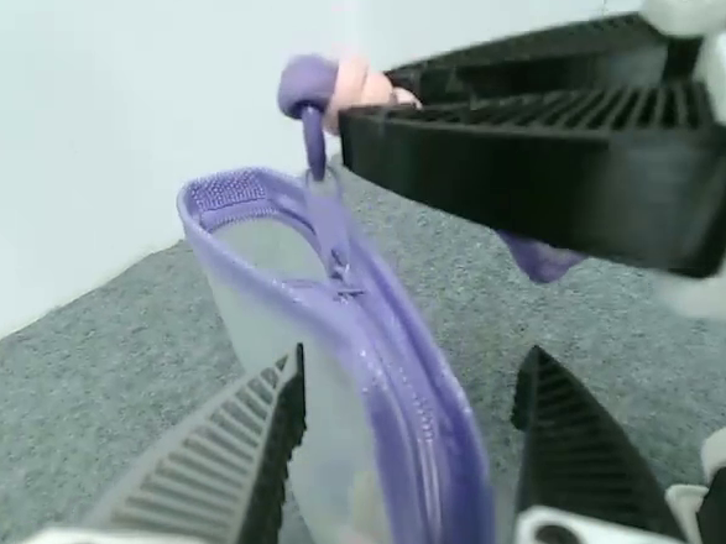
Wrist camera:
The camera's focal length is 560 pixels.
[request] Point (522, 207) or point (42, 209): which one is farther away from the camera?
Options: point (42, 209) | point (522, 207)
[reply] point (42, 209)
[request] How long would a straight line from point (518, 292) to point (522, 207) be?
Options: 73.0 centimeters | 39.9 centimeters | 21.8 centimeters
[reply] 39.9 centimeters
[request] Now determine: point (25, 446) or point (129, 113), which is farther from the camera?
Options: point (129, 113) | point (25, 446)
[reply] point (129, 113)
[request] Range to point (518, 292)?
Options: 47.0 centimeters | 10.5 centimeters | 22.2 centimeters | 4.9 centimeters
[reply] 47.0 centimeters
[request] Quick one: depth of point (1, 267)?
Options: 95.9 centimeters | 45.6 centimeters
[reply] 45.6 centimeters
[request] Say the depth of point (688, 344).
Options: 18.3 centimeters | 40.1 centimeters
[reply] 40.1 centimeters
